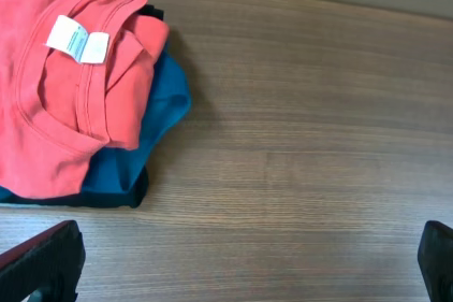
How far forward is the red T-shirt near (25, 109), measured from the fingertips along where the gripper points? 8.2 in forward.
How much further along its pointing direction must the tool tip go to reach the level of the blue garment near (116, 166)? Still 8.7 in.
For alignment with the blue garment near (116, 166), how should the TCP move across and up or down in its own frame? You'd move 5.5 in left and 5.1 in down.
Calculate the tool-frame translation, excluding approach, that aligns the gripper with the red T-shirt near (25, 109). Go 8.0 in left and 2.3 in down.
